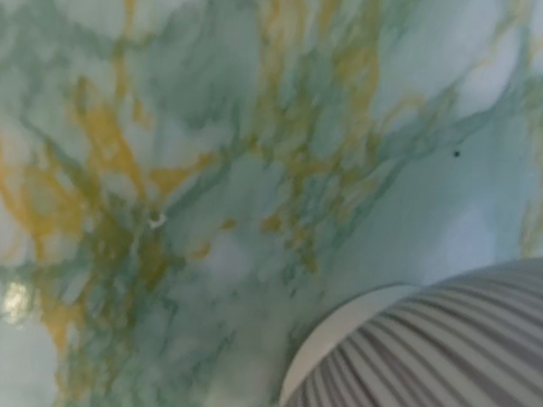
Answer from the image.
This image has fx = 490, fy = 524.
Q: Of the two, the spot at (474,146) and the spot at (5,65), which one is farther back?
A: The spot at (474,146)
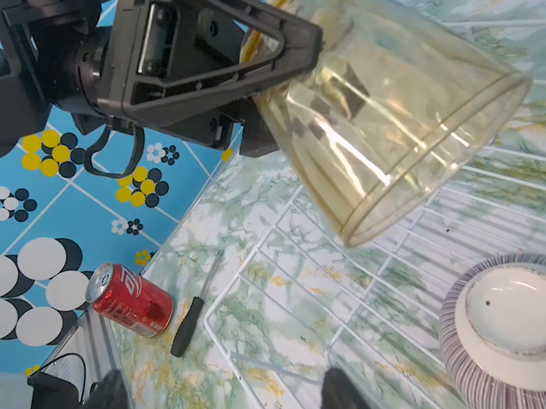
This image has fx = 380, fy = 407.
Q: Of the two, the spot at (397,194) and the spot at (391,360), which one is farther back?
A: The spot at (391,360)
